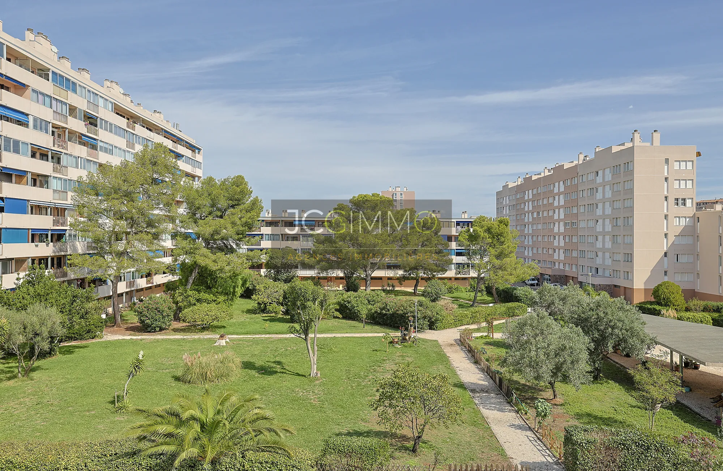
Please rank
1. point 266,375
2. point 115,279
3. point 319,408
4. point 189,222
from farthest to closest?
1. point 189,222
2. point 115,279
3. point 266,375
4. point 319,408

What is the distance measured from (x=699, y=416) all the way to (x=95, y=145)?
159ft

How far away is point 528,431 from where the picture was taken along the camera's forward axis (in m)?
18.1

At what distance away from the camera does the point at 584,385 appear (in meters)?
25.1

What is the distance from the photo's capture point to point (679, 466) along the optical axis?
1329 cm

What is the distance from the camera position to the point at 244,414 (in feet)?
44.0

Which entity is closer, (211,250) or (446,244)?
(211,250)

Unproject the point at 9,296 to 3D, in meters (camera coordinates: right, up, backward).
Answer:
(-19.45, -3.39, -24.61)

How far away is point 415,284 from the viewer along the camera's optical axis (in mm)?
60875

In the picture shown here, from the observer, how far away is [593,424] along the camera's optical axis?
19.1 metres

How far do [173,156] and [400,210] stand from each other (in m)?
29.5

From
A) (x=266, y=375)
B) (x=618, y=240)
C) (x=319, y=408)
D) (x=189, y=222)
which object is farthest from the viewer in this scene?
(x=618, y=240)

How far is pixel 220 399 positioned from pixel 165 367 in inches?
555

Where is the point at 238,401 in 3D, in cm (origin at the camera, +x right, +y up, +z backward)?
(-376, -506, -1360)

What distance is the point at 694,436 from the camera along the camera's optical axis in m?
15.7

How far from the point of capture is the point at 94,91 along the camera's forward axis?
1608 inches

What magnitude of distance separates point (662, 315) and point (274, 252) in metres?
45.2

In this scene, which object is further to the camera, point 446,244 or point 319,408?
point 446,244

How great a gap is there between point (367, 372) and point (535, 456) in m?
11.3

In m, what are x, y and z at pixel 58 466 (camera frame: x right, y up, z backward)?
(-8.13, -6.20, -11.97)

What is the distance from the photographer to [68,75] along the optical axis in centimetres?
3697

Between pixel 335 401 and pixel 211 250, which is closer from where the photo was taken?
pixel 335 401

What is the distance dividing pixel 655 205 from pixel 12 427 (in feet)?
208
